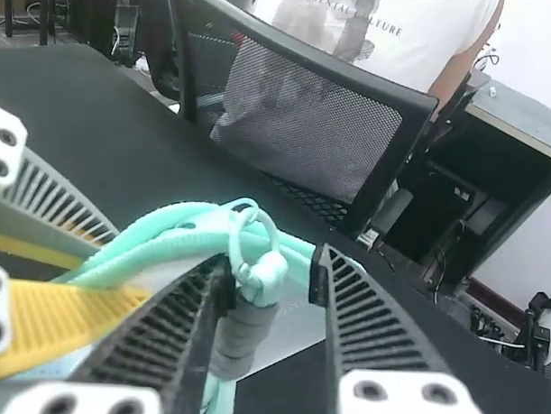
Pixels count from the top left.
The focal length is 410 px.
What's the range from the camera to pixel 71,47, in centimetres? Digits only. 69.2
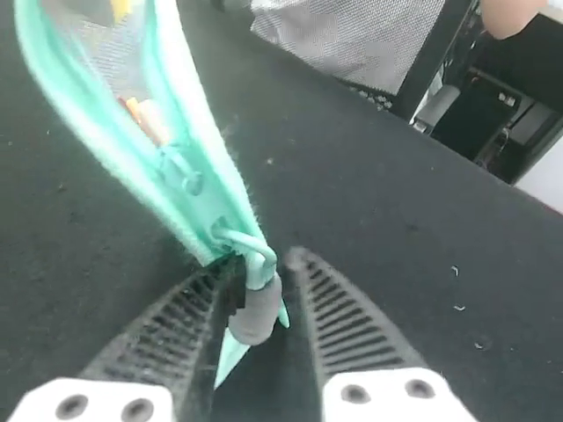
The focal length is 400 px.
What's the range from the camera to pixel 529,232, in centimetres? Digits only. 37.0
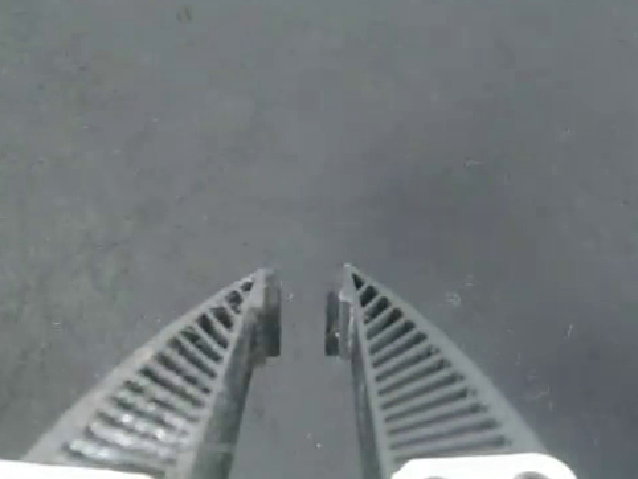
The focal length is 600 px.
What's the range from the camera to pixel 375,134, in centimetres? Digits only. 22.7
